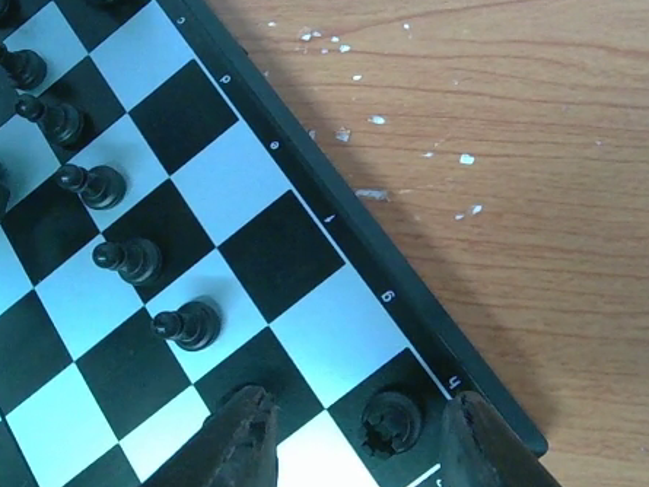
Say the depth of the spot at (x=318, y=408). Reply in plain English. -> 17.6 cm from the camera.
Measure the spot at (x=570, y=235) to the spot at (x=51, y=445), straight line. Reply in plain English. -> My estimate is 18.5 cm.
Could you tell me how far apart the spot at (x=59, y=204) and the spot at (x=318, y=408) really are? Reply in plain English. -> It comes to 11.9 cm.
From the camera, how far is the spot at (x=51, y=445)? Reply in plain English. -> Estimated at 19.7 cm.
